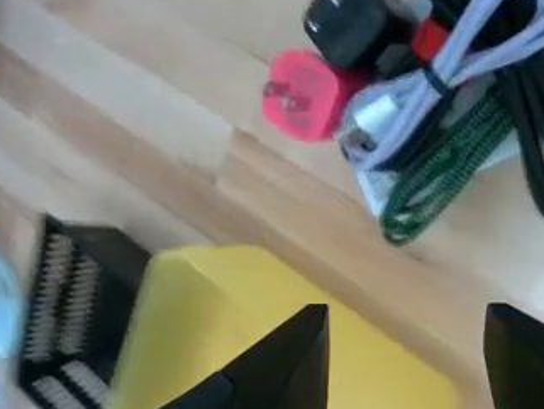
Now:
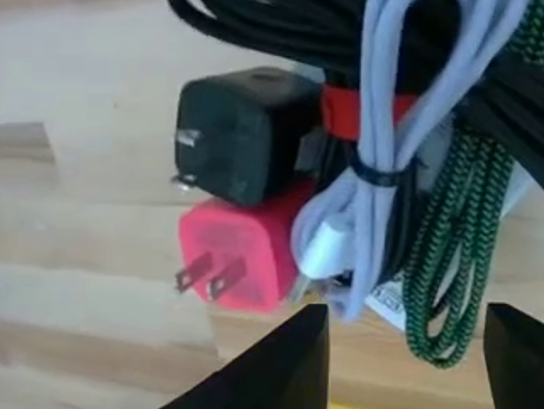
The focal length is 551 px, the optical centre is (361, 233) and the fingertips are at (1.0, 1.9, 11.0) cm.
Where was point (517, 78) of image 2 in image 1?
[543, 76]
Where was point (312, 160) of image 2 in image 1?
[387, 64]
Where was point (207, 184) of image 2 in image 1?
[318, 38]
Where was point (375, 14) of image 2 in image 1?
out of view
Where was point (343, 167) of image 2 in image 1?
[414, 69]
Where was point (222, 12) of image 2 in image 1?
out of view
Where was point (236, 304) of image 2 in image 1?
[286, 128]
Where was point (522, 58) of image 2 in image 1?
out of view
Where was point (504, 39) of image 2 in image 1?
out of view
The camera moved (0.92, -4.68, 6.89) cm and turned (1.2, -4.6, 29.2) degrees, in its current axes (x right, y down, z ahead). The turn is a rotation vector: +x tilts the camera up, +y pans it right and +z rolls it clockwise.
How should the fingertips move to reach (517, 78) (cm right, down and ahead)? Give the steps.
Same point in image 1: (543, 76)
Lens distortion: small
Without the rotation = (543, 76) rotated by (-1.2, 4.6, -29.2) degrees = (490, 4)
Parallax in y = 4 − 78 = -74 px
Pixels from centre = 4 − 233 = -229 px
Depth = (focal length × move down − pixels from centre × move ahead) / parallax = (551 × (-4.68) − (-229) × 6.89) / (-74) = (-2578.68 − (-1577.81)) / (-74) = -1000.87 / (-74) = 13.5 cm
Right of the camera = (x − centre x) × depth / focal length = (517 − 361) × 13.5 / 551 = 3.8 cm
Down from the camera = (y − centre y) × depth / focal length = (78 − 233) × 13.5 / 551 = -3.8 cm
From the fingertips = (right, down, depth) − fingertips = (3.8, -3.8, 13.5) − (1.0, 1.9, 11.0) = (2.8, -5.7, 2.5) cm
Between the fingers? no
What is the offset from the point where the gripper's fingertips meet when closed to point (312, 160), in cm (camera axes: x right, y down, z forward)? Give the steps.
Same point in image 1: (387, 64)
Lens distortion: small
Without the rotation = (387, 64) rotated by (-1.2, 4.6, -29.2) degrees = (347, 74)
Parallax in y = 74 − 160 = -86 px
Pixels from centre = 74 − 233 = -159 px
Depth = (focal length × move down − pixels from centre × move ahead) / parallax = (551 × (-4.68) − (-159) × 6.89) / (-86) = (-2578.68 − (-1095.51)) / (-86) = -1483.17 / (-86) = 17.2 cm
Right of the camera = (x − centre x) × depth / focal length = (312 − 361) × 17.2 / 551 = -1.5 cm
Down from the camera = (y − centre y) × depth / focal length = (160 − 233) × 17.2 / 551 = -2.3 cm
From the fingertips = (right, down, depth) − fingertips = (-1.5, -2.3, 17.2) − (1.0, 1.9, 11.0) = (-2.5, -4.2, 6.2) cm
Between the fingers? no
